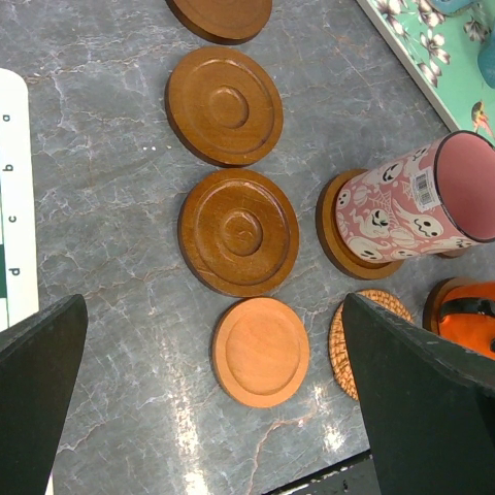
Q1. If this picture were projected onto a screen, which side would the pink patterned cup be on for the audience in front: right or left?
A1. Right

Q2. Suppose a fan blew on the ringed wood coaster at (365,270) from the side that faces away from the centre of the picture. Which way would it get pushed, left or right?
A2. Left

